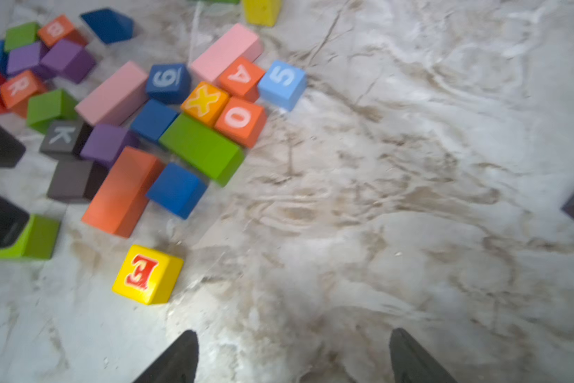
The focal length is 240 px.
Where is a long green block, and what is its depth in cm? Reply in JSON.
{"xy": [200, 146], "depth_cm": 17.6}
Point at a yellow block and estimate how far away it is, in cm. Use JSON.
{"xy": [149, 271], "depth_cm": 14.6}
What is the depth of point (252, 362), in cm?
14.5
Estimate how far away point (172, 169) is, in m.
0.172
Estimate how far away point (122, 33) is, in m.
0.233
